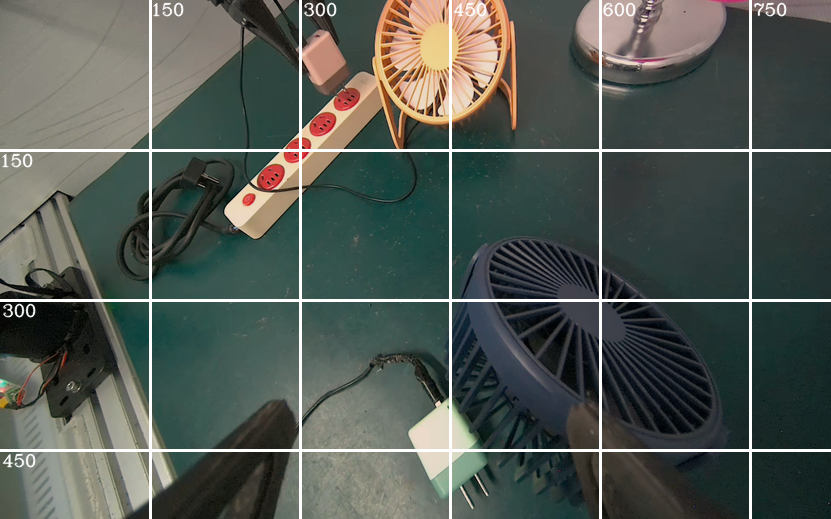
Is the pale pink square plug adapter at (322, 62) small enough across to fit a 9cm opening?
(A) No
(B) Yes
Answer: B
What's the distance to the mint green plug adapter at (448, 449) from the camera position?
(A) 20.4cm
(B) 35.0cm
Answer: A
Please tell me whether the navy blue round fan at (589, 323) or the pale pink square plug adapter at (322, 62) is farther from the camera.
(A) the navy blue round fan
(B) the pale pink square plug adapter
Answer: B
